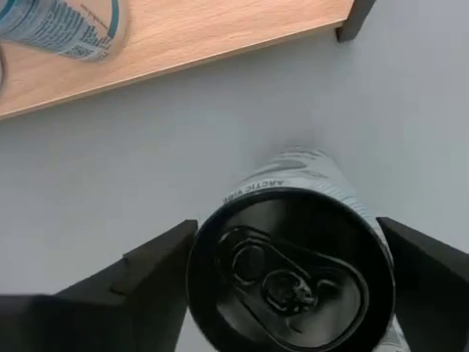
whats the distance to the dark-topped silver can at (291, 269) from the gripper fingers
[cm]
2.7 cm
